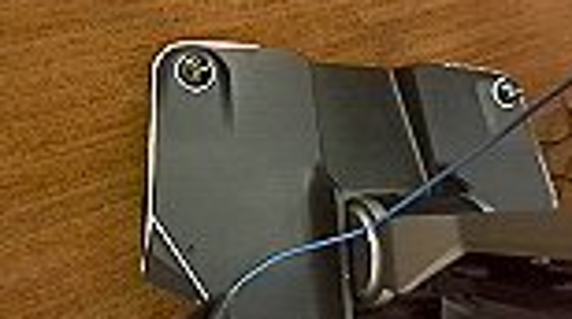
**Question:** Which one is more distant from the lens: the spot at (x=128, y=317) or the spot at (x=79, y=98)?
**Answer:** The spot at (x=79, y=98).

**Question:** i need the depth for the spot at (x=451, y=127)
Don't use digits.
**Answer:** Twenty-two inches.

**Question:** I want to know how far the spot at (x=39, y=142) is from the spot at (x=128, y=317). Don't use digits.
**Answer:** Sixteen inches.

